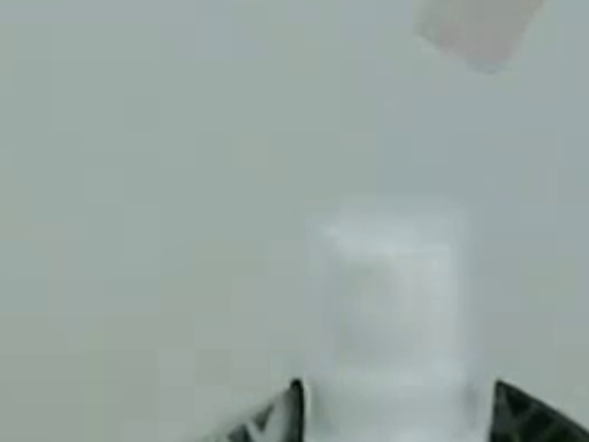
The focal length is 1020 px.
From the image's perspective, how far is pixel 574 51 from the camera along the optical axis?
0.549 meters

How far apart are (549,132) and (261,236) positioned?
17.1 centimetres

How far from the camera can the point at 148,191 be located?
516 mm

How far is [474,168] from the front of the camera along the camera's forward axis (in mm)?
556

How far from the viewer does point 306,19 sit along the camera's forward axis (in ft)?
1.672

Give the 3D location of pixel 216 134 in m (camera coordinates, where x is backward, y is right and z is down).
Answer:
(-0.516, -0.038, -0.042)

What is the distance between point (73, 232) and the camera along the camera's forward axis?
0.514 m

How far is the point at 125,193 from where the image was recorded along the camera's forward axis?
1.687ft

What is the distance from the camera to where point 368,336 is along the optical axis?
11.5cm

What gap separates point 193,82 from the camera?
19.91 inches

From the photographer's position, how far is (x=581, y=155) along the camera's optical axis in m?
0.569

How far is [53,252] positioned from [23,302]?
0.093 feet

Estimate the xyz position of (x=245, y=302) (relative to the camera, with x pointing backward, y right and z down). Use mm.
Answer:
(-546, -25, 43)

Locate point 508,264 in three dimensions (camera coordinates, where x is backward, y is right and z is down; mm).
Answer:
(-578, 123, 25)

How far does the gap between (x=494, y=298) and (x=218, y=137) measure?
0.187 m

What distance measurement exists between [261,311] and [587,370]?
0.213 metres

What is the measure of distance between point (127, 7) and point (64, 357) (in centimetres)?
17.5
